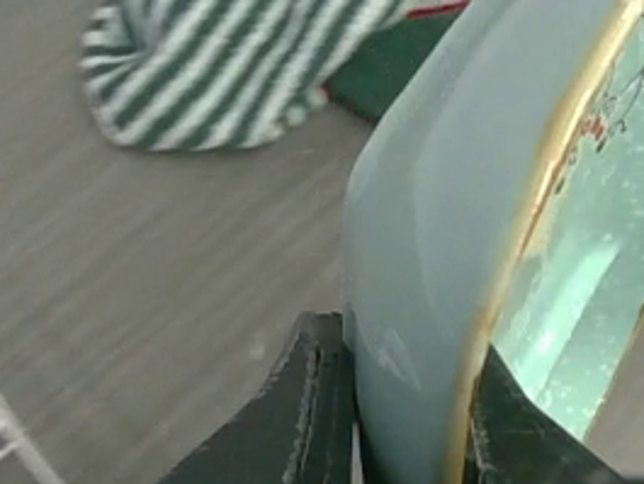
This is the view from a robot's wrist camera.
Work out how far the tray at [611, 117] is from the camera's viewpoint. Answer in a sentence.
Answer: Seen from the camera, the tray at [611, 117] lies at a depth of 18 cm.
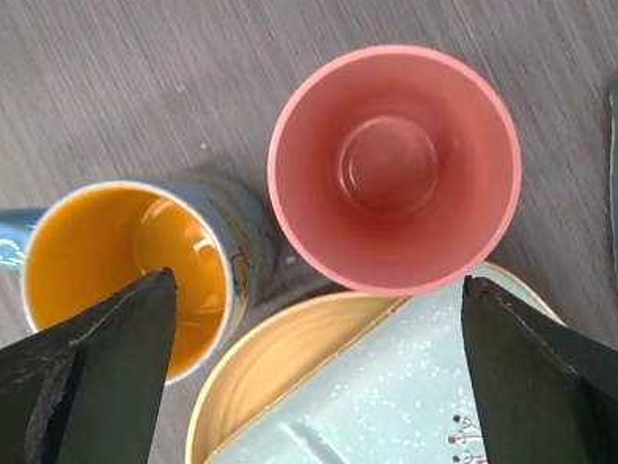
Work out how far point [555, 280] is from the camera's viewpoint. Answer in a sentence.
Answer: Seen from the camera, point [555, 280] lies at a depth of 34 cm.
